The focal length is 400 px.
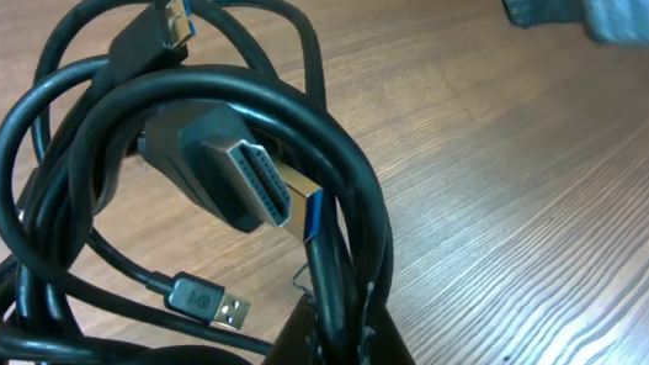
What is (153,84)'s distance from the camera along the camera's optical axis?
8.7cm

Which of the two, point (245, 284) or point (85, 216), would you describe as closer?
point (85, 216)

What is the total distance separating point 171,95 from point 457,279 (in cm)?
35.2

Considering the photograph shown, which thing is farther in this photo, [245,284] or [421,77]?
[421,77]

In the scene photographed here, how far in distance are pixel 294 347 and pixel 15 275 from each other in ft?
0.294

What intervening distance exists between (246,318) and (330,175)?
0.848 feet

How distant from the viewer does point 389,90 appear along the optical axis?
0.456m

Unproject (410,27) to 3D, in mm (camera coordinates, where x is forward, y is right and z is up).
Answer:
(511, 113, 201)

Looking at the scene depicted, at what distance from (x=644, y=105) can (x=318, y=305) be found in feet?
2.376

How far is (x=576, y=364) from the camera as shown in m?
0.378

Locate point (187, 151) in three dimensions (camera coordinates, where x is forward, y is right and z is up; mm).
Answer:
(84, -28, 7)

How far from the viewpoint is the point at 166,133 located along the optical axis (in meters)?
0.087

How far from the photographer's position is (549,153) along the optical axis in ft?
1.596

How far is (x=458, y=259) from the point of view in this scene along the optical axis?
38.9 cm

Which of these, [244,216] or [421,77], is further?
[421,77]

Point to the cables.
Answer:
(195, 185)

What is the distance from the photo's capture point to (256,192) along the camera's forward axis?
0.274ft

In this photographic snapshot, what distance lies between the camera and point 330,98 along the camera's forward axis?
42.9cm
